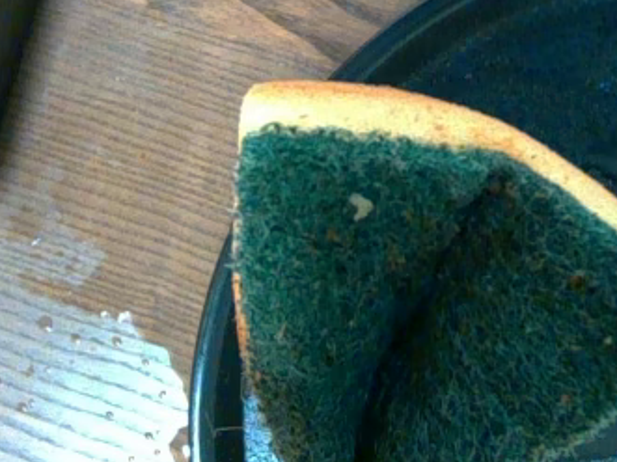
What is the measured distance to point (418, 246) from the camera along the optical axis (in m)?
0.071

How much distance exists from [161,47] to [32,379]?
0.133 meters

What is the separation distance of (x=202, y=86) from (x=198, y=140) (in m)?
0.020

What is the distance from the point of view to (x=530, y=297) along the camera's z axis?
0.214 feet

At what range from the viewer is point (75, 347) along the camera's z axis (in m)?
0.232

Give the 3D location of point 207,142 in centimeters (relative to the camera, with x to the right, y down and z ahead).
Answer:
(-3.7, -3.3, 23.2)

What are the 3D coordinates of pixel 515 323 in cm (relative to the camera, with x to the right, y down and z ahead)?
(2.3, 1.0, 6.6)

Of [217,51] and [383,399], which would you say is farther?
[217,51]

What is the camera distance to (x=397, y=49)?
214mm

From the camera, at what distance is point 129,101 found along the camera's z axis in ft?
0.764

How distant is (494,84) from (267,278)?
0.183m

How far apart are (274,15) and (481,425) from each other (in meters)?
0.198

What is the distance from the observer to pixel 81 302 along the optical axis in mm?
232

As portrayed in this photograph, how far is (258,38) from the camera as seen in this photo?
0.232m

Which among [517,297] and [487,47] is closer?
[517,297]

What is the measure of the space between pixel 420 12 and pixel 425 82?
2.5 centimetres

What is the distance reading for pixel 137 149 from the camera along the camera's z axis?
0.763 ft

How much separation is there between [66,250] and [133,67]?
0.238 ft

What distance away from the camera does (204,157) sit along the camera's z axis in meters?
0.232

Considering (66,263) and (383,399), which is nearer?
(383,399)

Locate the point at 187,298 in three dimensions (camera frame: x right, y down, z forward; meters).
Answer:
(-0.045, 0.026, 0.231)
